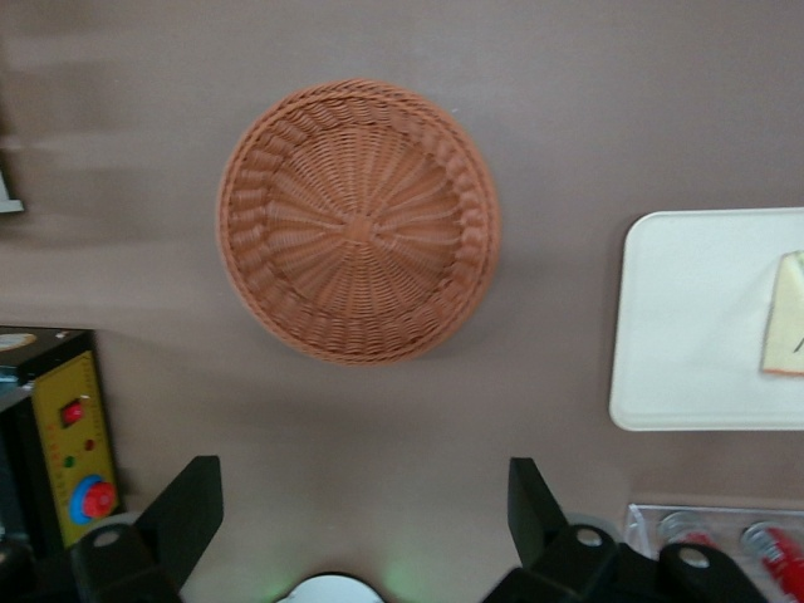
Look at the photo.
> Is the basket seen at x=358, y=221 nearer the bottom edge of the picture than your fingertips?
no
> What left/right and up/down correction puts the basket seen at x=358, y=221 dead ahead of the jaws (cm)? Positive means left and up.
3.7, 8.4
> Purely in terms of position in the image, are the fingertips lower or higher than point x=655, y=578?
higher
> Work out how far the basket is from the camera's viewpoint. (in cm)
54.1
